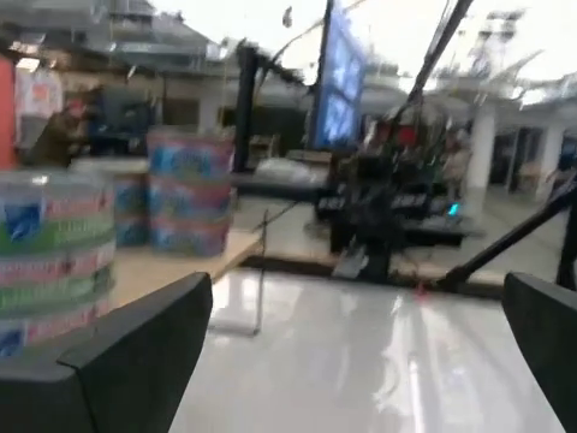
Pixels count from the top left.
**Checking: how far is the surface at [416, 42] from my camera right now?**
Roughly 3508 mm from the viewpoint.

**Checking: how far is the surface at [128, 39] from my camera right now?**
Roughly 4529 mm from the viewpoint.

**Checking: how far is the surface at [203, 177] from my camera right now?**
Roughly 386 mm from the viewpoint.

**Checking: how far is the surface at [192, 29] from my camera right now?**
Roughly 4346 mm from the viewpoint.

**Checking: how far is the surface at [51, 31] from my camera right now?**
Roughly 4659 mm from the viewpoint.

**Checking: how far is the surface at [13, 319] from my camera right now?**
Roughly 198 mm from the viewpoint.

